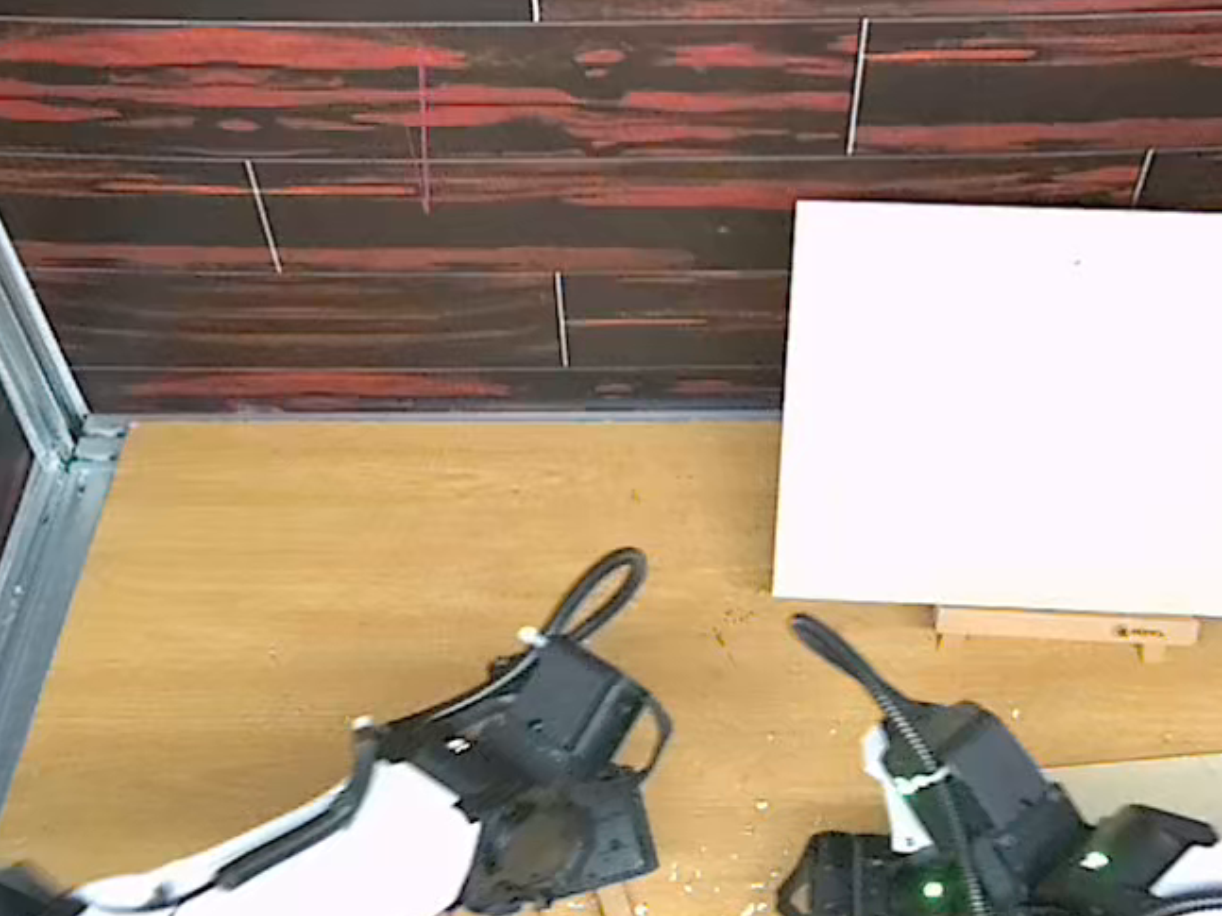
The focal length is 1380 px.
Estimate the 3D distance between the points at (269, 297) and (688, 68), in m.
0.392
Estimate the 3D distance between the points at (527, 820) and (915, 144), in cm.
62.2
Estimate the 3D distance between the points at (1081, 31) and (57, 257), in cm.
79.6
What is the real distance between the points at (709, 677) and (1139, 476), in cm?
34.5
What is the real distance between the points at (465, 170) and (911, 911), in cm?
63.2
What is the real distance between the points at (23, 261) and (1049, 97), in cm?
81.1
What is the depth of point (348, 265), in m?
1.113
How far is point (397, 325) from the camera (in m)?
1.155
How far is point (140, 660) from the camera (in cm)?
105.7
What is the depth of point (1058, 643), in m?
1.059
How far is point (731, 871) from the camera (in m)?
0.959
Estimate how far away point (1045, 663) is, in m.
1.049
